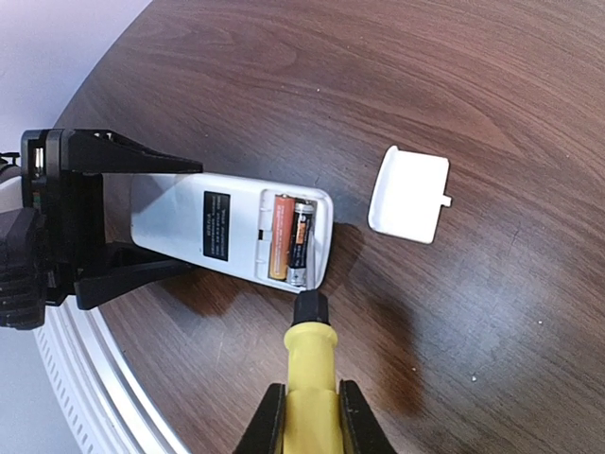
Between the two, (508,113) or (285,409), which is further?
(508,113)

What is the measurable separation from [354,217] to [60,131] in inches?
6.45

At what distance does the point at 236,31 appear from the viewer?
0.281 metres

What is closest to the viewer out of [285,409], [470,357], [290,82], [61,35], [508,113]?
[285,409]

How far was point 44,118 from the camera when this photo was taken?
1.431 ft

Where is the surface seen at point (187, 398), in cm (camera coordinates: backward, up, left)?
(-17.9, -11.3, 7.8)

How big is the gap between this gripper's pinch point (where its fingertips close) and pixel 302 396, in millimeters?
14

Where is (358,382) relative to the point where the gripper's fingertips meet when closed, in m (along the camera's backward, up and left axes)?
(-0.055, -0.025, -0.024)

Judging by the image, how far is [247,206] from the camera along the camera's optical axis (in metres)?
0.157

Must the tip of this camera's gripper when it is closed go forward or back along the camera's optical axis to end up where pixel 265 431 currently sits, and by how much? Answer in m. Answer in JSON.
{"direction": "back", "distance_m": 0.027}

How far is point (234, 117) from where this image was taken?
236 millimetres

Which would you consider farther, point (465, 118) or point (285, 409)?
point (465, 118)

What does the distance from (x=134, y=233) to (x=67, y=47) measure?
0.501 metres

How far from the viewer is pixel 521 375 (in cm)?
11.8

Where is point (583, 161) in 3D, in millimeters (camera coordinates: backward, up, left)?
(-132, 36, -157)

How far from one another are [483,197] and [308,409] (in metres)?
0.135

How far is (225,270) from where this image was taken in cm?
17.0

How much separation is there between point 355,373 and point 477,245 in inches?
3.50

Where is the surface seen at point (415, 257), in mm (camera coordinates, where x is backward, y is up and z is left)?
(-156, -17, -55)

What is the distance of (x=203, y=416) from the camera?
17.1 cm

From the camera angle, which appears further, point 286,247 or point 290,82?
point 290,82

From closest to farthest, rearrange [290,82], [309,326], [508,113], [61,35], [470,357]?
[309,326] < [470,357] < [508,113] < [290,82] < [61,35]

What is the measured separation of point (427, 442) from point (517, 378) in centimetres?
5.3

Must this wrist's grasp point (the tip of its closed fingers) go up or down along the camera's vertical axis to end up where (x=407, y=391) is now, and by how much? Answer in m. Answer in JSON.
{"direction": "down", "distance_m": 0.026}

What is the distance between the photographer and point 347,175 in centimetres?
18.5

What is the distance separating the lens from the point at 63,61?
1.341ft

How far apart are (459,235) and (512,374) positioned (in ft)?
0.248
